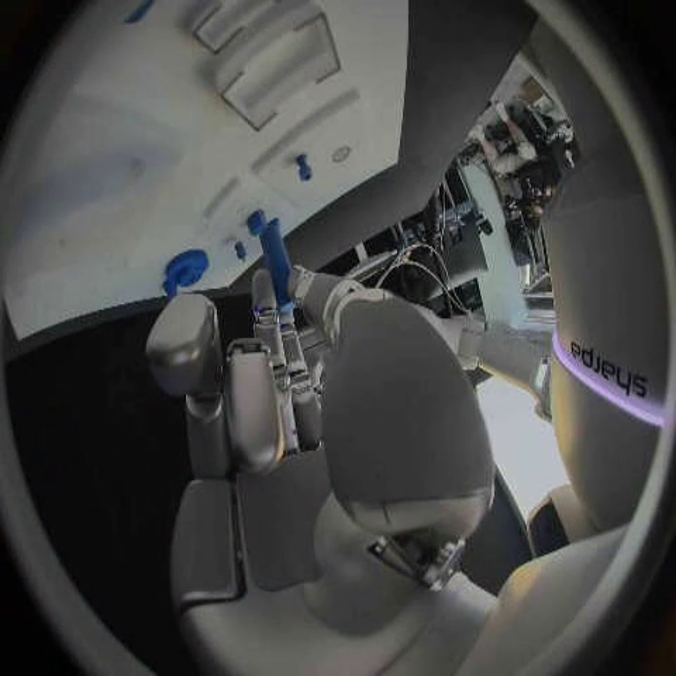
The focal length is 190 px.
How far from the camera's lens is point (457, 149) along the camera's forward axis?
9.92 inches

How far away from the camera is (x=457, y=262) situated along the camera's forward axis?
132.6 centimetres

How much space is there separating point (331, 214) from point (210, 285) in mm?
261

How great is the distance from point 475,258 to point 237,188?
1.686m

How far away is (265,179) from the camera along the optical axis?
0.542 ft

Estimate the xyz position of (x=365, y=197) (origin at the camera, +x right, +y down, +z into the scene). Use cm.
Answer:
(6.3, -22.4, 33.5)

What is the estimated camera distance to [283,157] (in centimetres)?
14.8

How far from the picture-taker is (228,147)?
10.9 centimetres

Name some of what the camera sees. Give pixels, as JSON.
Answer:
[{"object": "blue pin", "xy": [275, 266]}]

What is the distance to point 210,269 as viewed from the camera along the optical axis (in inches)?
10.48

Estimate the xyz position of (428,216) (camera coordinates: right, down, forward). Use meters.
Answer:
(0.379, -0.389, 0.640)

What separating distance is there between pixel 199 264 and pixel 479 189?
3.321 meters

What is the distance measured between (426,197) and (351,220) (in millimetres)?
277

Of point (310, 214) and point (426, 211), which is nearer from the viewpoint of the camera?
point (310, 214)

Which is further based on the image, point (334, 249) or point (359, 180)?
point (334, 249)

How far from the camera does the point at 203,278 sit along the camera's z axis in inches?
10.74

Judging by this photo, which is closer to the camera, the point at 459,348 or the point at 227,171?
the point at 227,171

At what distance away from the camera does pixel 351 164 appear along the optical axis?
0.677 ft
